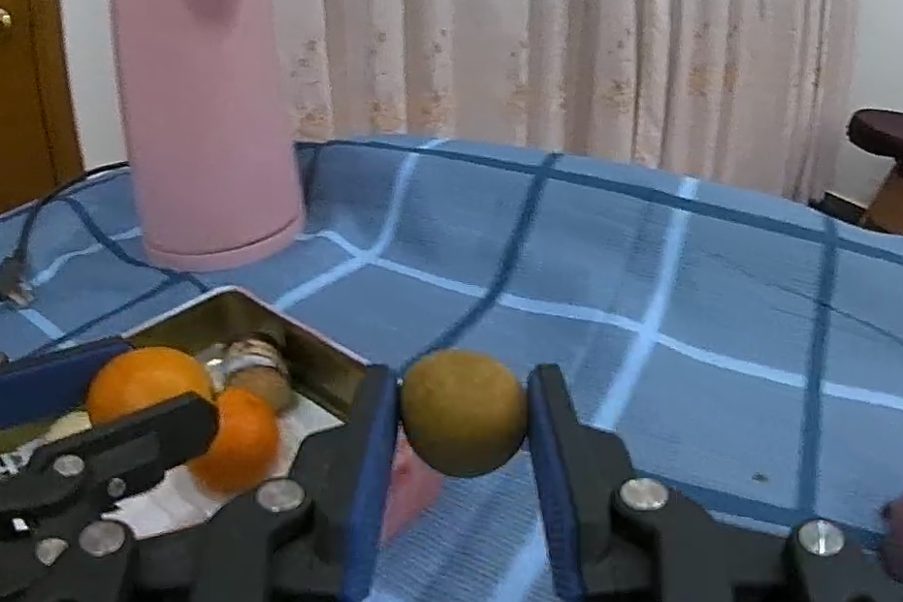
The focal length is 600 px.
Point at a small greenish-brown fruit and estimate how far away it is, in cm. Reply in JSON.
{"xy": [461, 403], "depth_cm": 10.9}
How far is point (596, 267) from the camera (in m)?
0.377
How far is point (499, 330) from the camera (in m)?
0.348
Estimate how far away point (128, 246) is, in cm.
44.0
